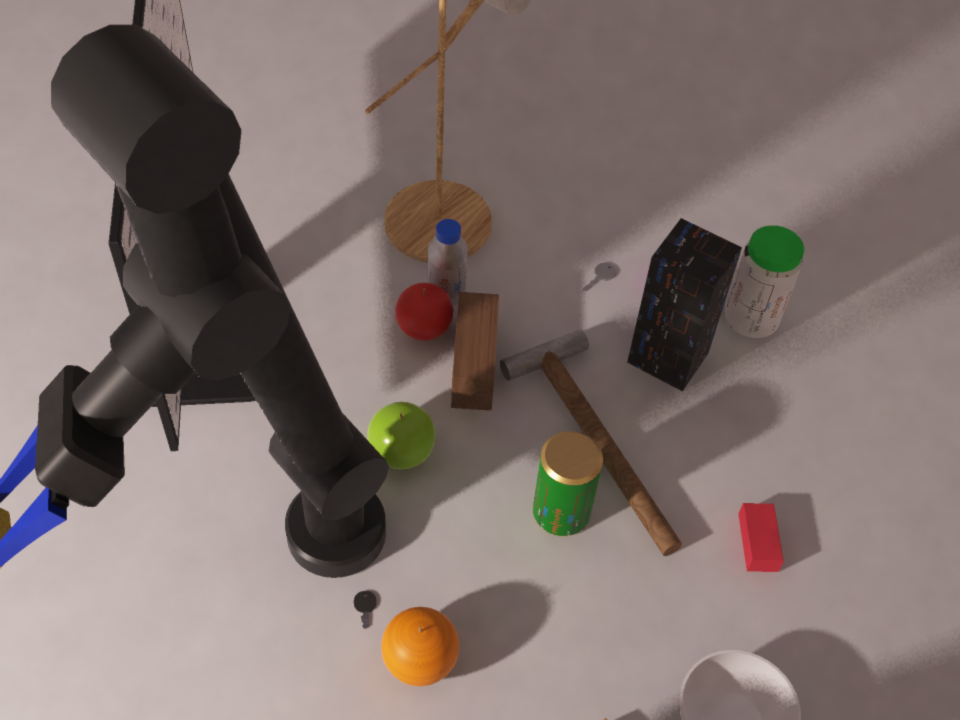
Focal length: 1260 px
Question: Range to the bottle at (448, 259) in m? Reply in plain English.
Answer: The bottle at (448, 259) lies at roughly 1.52 metres from the camera.

Question: If you stretched a string from the bottle at (448, 259) straight to the block at (760, 537), how long would it be in m? Reply in plain English.
Answer: A string stretched from the bottle at (448, 259) to the block at (760, 537) would measure 0.49 metres.

Question: How far is the block at (760, 537) from me, looking through this camera in m? Reply in plain English.
Answer: In this image, the depth of the block at (760, 537) is roughly 1.38 metres.

Question: Find the distance between the hammer at (593, 427) and the camera. In m, please. Reply in plain English.
Answer: In this image, the depth of the hammer at (593, 427) is roughly 1.46 metres.

Question: If you stretched a string from the point at (137, 54) straight to the hammer at (593, 427), how long would it be in m? Reply in plain English.
Answer: As the crow flies, the point at (137, 54) to the hammer at (593, 427) is 0.81 metres.

Question: I want to know how far the point at (694, 57) is from the point at (410, 231). In m, please. Reply in plain English.
Answer: The point at (694, 57) and the point at (410, 231) sit about 0.56 metres from each other.

Question: Find the real distance, not the image one, between the point at (365, 535) and the point at (218, 401). In m, please. Reply in plain English.
Answer: The actual distance between the point at (365, 535) and the point at (218, 401) is close to 0.27 metres.

Question: In this image, which is closer: the point at (434, 70) or the point at (365, 535)? Reply in plain English.
Answer: The nearer to the camera, of the point at (434, 70) and the point at (365, 535), is the point at (365, 535).

